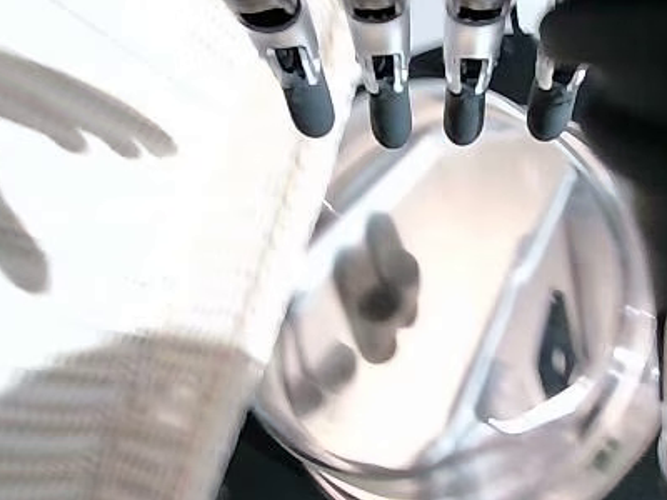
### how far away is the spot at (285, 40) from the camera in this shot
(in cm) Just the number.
13.0

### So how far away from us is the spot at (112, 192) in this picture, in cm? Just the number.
29.4

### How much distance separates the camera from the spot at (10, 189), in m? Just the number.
0.257

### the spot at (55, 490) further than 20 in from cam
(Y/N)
N.

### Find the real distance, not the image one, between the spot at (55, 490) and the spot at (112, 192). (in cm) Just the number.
16.2

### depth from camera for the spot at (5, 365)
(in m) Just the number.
0.265

